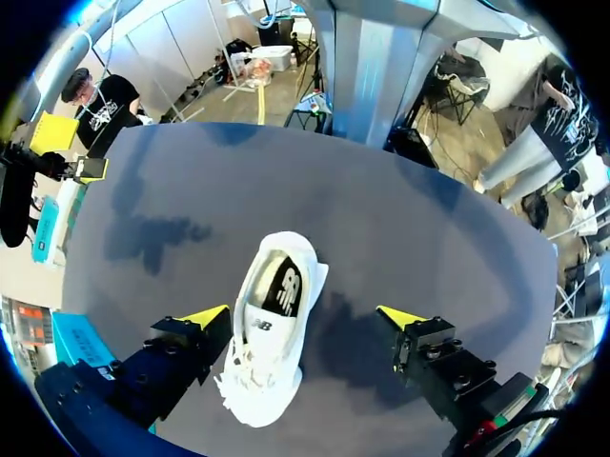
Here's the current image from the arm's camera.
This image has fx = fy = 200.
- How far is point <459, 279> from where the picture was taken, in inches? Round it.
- 10 in
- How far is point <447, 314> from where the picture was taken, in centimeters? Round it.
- 25 cm
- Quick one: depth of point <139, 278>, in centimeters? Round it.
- 30 cm
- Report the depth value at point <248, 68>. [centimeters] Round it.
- 148 cm
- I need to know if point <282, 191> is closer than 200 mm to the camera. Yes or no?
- no
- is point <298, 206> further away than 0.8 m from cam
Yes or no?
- no
